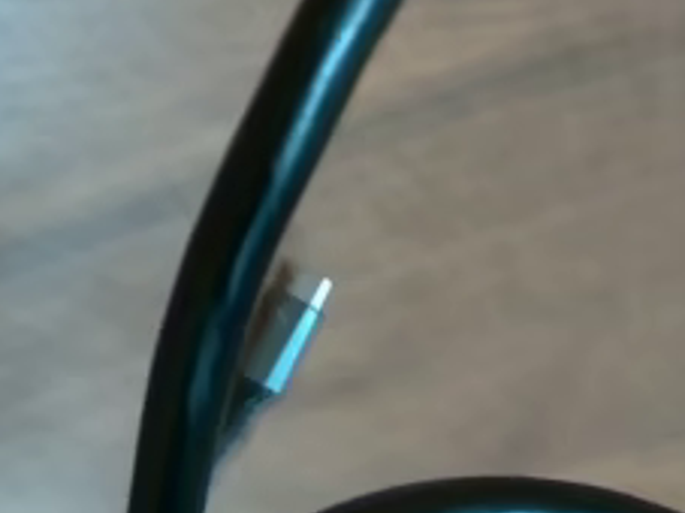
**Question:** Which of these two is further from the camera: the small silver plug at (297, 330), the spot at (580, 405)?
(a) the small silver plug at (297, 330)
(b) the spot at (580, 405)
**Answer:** b

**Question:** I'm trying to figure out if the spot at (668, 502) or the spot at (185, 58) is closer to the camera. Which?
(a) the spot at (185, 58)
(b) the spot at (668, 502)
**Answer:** a

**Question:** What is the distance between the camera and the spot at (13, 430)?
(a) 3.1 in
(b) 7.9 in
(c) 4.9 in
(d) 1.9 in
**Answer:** b

